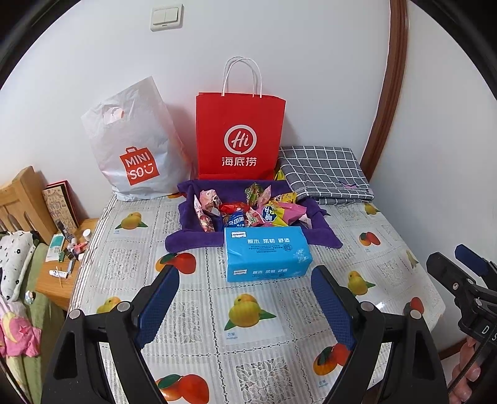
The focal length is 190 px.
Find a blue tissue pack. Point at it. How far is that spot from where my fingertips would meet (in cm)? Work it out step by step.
Where the fingertips would meet: at (244, 265), depth ≈ 13.1 cm
Blue tissue pack: at (256, 253), depth ≈ 32.0 cm
Forward = object depth − fingertip depth = 32.0 − 13.1 = 18.9 cm
Right of the fingertips ≈ 2.0 cm
Down from the fingertips ≈ 2.8 cm
Straight-line distance = √(forward² + right² + down²) = √(18.9² + 2.0² + 2.8²) = 19.2 cm
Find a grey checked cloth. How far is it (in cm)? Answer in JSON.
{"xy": [326, 174], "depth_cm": 59.1}
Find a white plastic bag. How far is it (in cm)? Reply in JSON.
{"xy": [137, 146], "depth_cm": 38.2}
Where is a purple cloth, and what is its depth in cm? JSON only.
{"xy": [190, 236], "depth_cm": 37.1}
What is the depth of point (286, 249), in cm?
33.2
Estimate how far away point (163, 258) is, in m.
0.358
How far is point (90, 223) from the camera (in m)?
0.624
